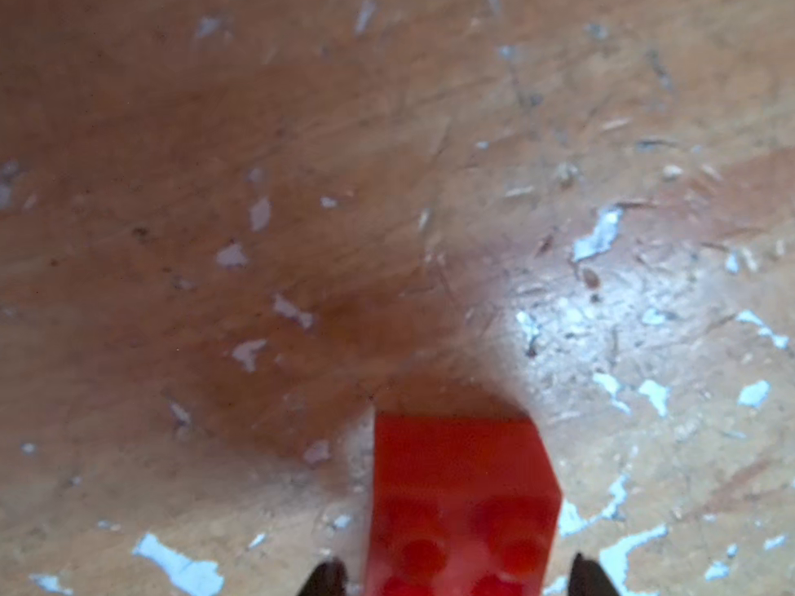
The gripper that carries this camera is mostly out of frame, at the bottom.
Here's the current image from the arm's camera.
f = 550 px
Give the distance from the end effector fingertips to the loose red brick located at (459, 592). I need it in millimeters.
6 millimeters

